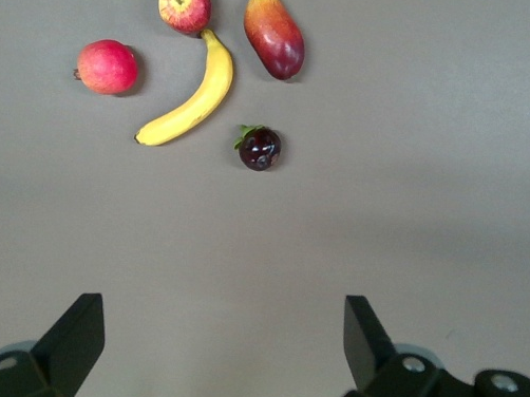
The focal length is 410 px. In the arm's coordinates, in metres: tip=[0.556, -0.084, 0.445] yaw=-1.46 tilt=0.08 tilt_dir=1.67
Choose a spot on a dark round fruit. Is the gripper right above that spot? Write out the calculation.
Dark round fruit: at (258, 147)
Spot straight below the gripper: (266, 176)
Error right in the picture ≈ -0.008 m
Error up in the picture ≈ 0.047 m
Picture right, in the arm's axes = (cos(yaw), sin(yaw)) = (cos(-1.46), sin(-1.46)) = (0.111, -0.994)
Picture up, in the arm's axes = (-sin(yaw), cos(yaw)) = (0.994, 0.111)
Move = error right × picture right + error up × picture up = -0.008 × (0.111, -0.994) + 0.047 × (0.994, 0.111) = (0.046, 0.013) m
Target = tip + move = (0.556, -0.084) + (0.046, 0.013) = (0.602, -0.071) m
Length of the move = √(0.046² + 0.013²) = 0.048 m
Lined up (within 0.02 m)? 0.048 ≥ 0.02, so no
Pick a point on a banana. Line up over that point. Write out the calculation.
Banana: at (193, 106)
Spot straight below the gripper: (266, 176)
Error right in the picture ≈ -0.097 m
Error up in the picture ≈ 0.105 m
Picture right, in the arm's axes = (cos(yaw), sin(yaw)) = (cos(-1.46), sin(-1.46)) = (0.111, -0.994)
Picture up, in the arm's axes = (-sin(yaw), cos(yaw)) = (0.994, 0.111)
Move = error right × picture right + error up × picture up = -0.097 × (0.111, -0.994) + 0.105 × (0.994, 0.111) = (0.094, 0.108) m
Target = tip + move = (0.556, -0.084) + (0.094, 0.108) = (0.650, 0.024) m
Length of the move = √(0.094² + 0.108²) = 0.143 m
Lined up before moving (within 0.02 m)? 0.143 ≥ 0.02, so no
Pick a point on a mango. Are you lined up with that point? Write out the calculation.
Mango: at (273, 33)
Spot straight below the gripper: (266, 176)
Error right in the picture ≈ 0.015 m
Error up in the picture ≈ 0.197 m
Picture right, in the arm's axes = (cos(yaw), sin(yaw)) = (cos(-1.46), sin(-1.46)) = (0.111, -0.994)
Picture up, in the arm's axes = (-sin(yaw), cos(yaw)) = (0.994, 0.111)
Move = error right × picture right + error up × picture up = 0.015 × (0.111, -0.994) + 0.197 × (0.994, 0.111) = (0.197, 0.007) m
Target = tip + move = (0.556, -0.084) + (0.197, 0.007) = (0.753, -0.077) m
Length of the move = √(0.197² + 0.007²) = 0.197 m
Lined up (within 0.02 m)? 0.197 ≥ 0.02, so no
